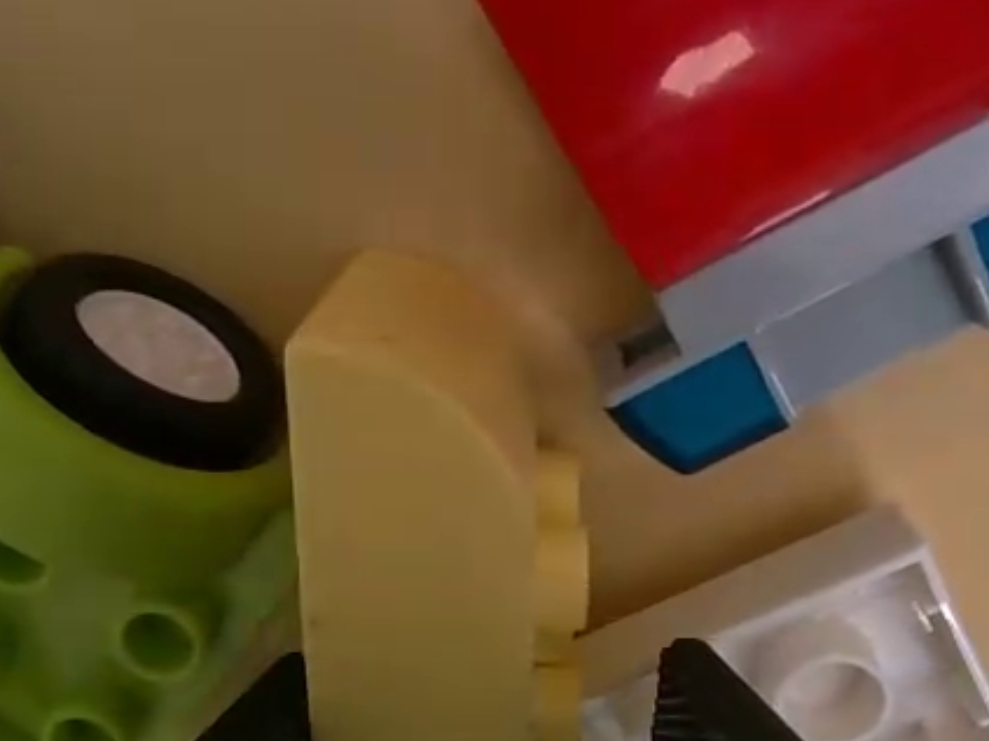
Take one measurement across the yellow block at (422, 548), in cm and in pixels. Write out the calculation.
True size ≈ 2.4 cm
Edge pixels: (301, 556), (586, 538)
Apparent size = √((586 − 301)² + (556 − 538)²) = 286 px
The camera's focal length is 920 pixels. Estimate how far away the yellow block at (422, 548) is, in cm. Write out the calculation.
Distance = focal length × true size / apparent size = 920 × 2.4 / 286 = 7.7 cm
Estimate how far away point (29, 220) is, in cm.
10.0
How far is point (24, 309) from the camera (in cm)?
7.6
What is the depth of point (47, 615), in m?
0.08
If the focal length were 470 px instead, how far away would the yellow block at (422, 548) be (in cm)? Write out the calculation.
Distance = focal length × true size / apparent size = 470 × 2.4 / 286 = 3.9 cm
